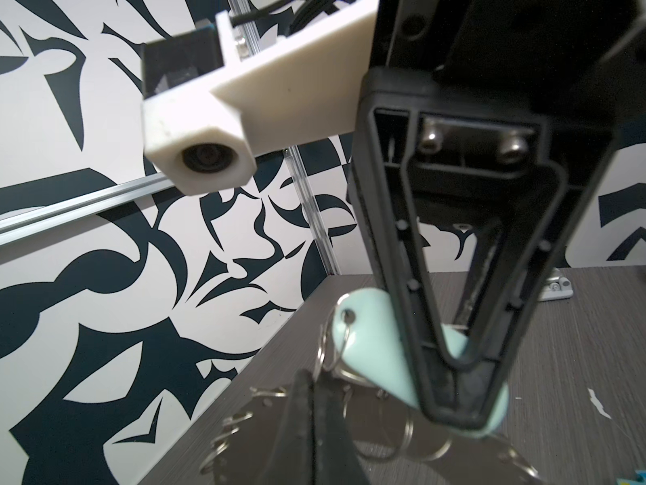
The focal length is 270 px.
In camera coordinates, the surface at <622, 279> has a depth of 453 mm.
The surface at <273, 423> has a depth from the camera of 104 mm.
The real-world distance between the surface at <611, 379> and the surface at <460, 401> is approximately 416 mm.
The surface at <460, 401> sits 69 mm from the camera.
